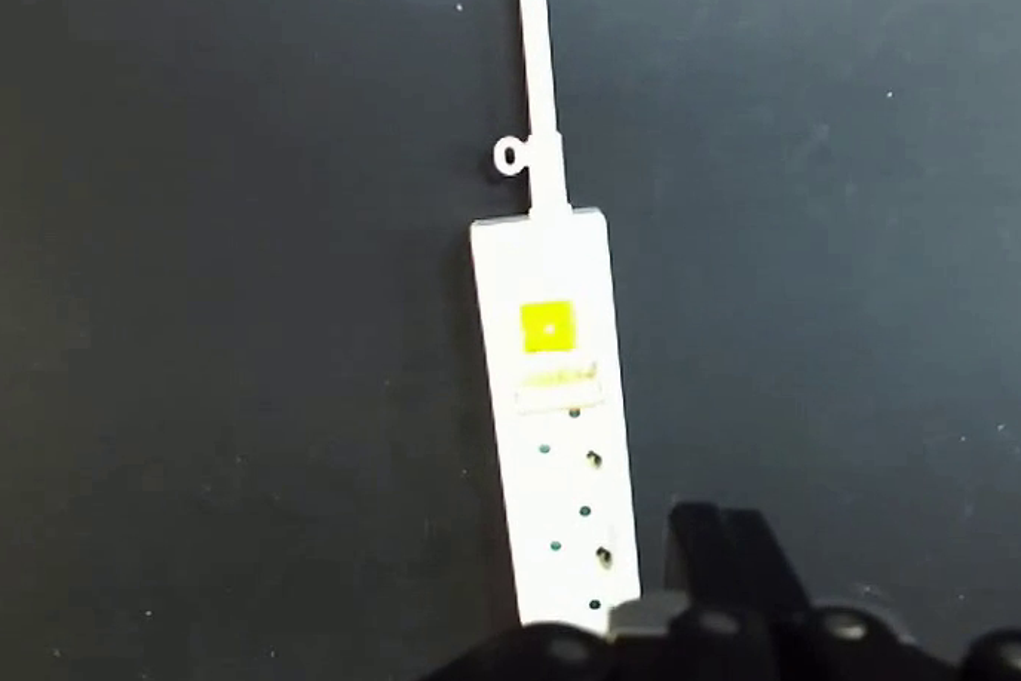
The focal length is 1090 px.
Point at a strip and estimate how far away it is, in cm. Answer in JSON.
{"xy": [555, 493], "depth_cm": 45.5}
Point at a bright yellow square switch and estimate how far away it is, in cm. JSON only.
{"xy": [548, 327], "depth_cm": 43.7}
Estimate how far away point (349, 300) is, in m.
0.440
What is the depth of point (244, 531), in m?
0.467
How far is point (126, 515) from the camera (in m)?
0.463
